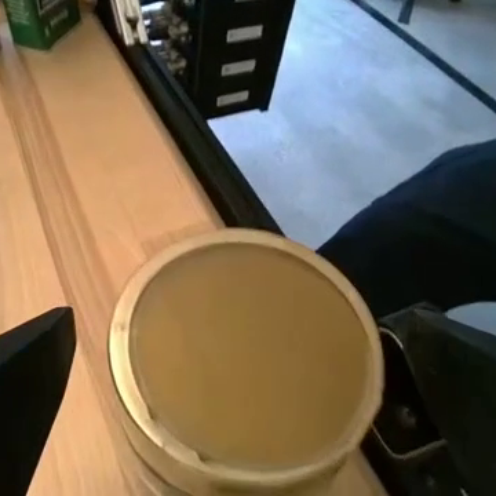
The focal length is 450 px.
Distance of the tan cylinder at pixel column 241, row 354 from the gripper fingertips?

15 millimetres.

